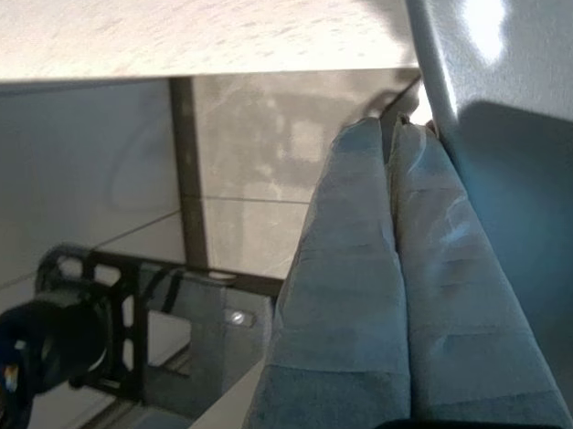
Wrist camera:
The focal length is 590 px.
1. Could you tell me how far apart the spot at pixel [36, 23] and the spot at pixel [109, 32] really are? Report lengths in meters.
It's about 0.075 m.
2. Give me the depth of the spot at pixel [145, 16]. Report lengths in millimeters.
Approximately 443 mm.
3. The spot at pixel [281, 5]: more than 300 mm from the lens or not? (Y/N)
Y.
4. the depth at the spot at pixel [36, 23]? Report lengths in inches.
The spot at pixel [36, 23] sits about 19.2 in away.
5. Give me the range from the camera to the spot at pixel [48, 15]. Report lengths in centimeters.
48.0 cm or so.
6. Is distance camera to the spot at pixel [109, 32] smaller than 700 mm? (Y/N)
Y.
